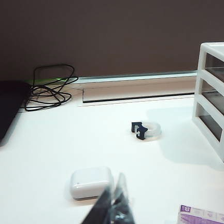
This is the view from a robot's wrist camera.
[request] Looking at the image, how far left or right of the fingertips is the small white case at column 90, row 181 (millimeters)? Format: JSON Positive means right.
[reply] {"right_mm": -51}
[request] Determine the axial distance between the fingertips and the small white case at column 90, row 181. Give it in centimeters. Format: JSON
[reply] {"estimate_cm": 14.8}
